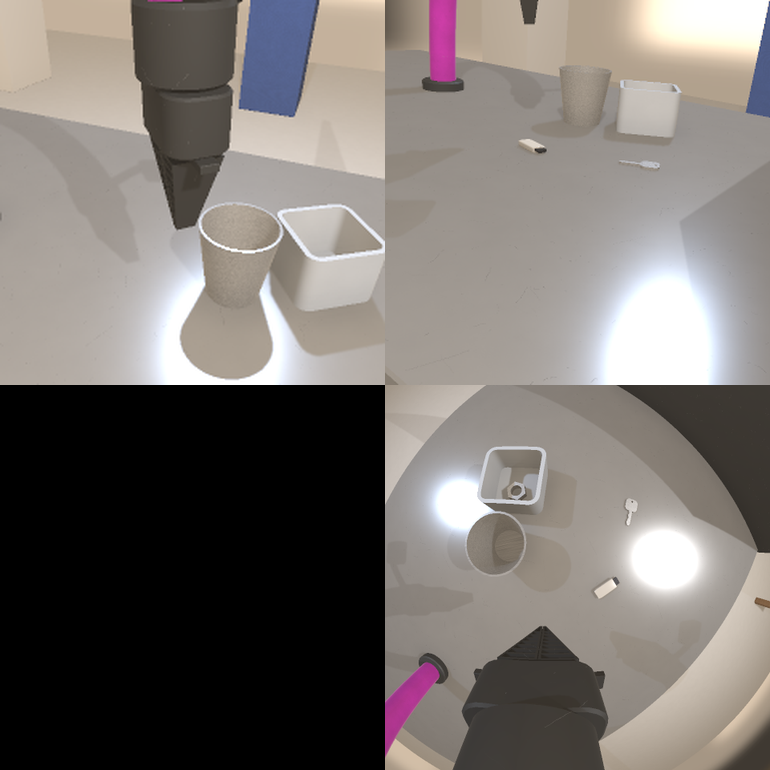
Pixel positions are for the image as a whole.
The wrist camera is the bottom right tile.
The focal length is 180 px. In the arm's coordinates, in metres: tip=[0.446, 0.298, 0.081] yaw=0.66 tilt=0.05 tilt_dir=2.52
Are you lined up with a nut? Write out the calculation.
Nut: pixel (513, 489)
Going straight down, the gripper lands at: (548, 595)
Gap right in the image ~ -0.065 m
Gap up in the image ~ 0.203 m
Image right, in the arm's axes = (cos(yaw), sin(yaw)) = (cos(0.66), sin(0.66)) = (0.790, 0.613)
Image up, in the arm's axes = (-sin(yaw), cos(yaw)) = (-0.613, 0.790)
Move = gap right * image right + gap up * image up = -0.065 * (0.790, 0.613) + 0.203 * (-0.613, 0.790) = (-0.176, 0.121) m
New position = tip + move = (0.446, 0.298) + (-0.176, 0.121) = (0.270, 0.419) m
Length of the move = sqrt((-0.176)**2 + 0.121**2) = 0.214 m
Lined up (within 0.02 m)? 0.214 >= 0.02, so no
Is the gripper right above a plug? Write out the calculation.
Plug: pixel (606, 587)
Going straight down, the gripper lands at: (548, 595)
Gap right in the image ~ 0.109 m
Gap up in the image ~ 0.018 m
Image right, in the arm's axes = (cos(yaw), sin(yaw)) = (cos(0.66), sin(0.66)) = (0.790, 0.613)
Image up, in the arm's axes = (-sin(yaw), cos(yaw)) = (-0.613, 0.790)
Move = gap right * image right + gap up * image up = 0.109 * (0.790, 0.613) + 0.018 * (-0.613, 0.790) = (0.075, 0.081) m
New position = tip + move = (0.446, 0.298) + (0.075, 0.081) = (0.521, 0.379) m
Length of the move = sqrt(0.075**2 + 0.081**2) = 0.110 m
Lined up (within 0.02 m)? 0.110 >= 0.02, so no
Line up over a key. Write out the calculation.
Key: pixel (630, 508)
Going straight down, the gripper lands at: (548, 595)
Gap right in the image ~ 0.159 m
Gap up in the image ~ 0.170 m
Image right, in the arm's axes = (cos(yaw), sin(yaw)) = (cos(0.66), sin(0.66)) = (0.790, 0.613)
Image up, in the arm's axes = (-sin(yaw), cos(yaw)) = (-0.613, 0.790)
Move = gap right * image right + gap up * image up = 0.159 * (0.790, 0.613) + 0.170 * (-0.613, 0.790) = (0.021, 0.232) m
New position = tip + move = (0.446, 0.298) + (0.021, 0.232) = (0.467, 0.530) m
Length of the move = sqrt(0.021**2 + 0.232**2) = 0.233 m
Lined up before moving (within 0.02 m)? 0.233 >= 0.02, so no
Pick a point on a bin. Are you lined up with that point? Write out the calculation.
Bin: pixel (510, 471)
Going straight down, the gripper lands at: (548, 595)
Gap right in the image ~ -0.076 m
Gap up in the image ~ 0.245 m
Image right, in the arm's axes = (cos(yaw), sin(yaw)) = (cos(0.66), sin(0.66)) = (0.790, 0.613)
Image up, in the arm's axes = (-sin(yaw), cos(yaw)) = (-0.613, 0.790)
Move = gap right * image right + gap up * image up = -0.076 * (0.790, 0.613) + 0.245 * (-0.613, 0.790) = (-0.210, 0.147) m
New position = tip + move = (0.446, 0.298) + (-0.210, 0.147) = (0.236, 0.445) m
Length of the move = sqrt((-0.210)**2 + 0.147**2) = 0.256 m
Lined up (within 0.02 m)? 0.256 >= 0.02, so no
